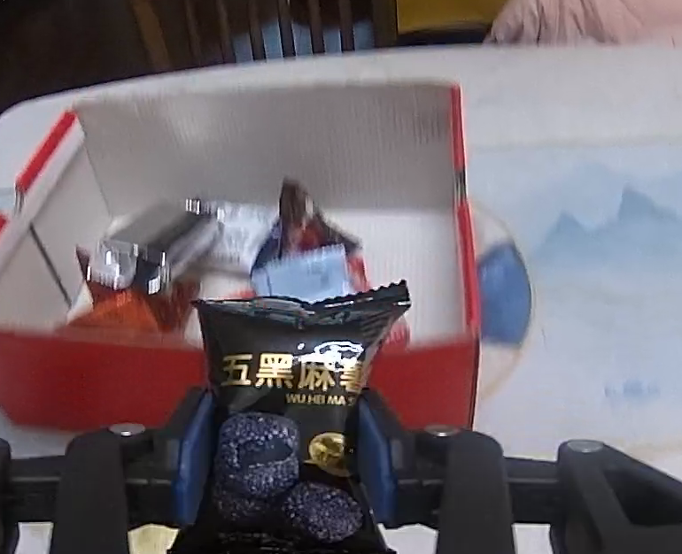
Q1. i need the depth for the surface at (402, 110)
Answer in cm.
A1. ~43 cm.

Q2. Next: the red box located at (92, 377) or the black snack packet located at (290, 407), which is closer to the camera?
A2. The black snack packet.

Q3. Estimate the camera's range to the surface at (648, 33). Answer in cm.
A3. ~76 cm.

